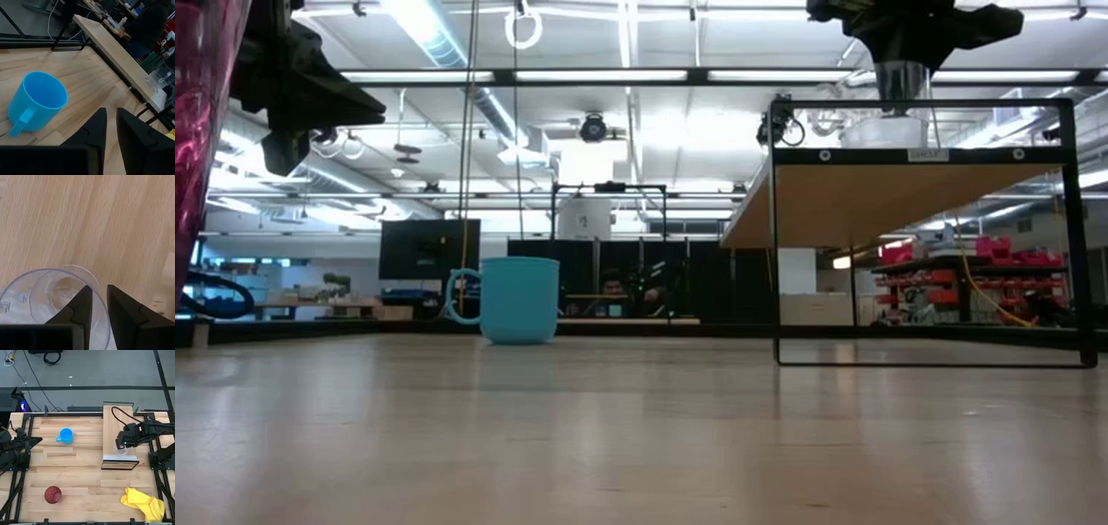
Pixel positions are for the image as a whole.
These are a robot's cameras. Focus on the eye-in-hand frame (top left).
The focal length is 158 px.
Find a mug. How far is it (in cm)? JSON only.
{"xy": [37, 107], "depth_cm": 24.3}
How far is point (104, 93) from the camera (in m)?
0.606
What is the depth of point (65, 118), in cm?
38.9
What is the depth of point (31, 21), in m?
2.531
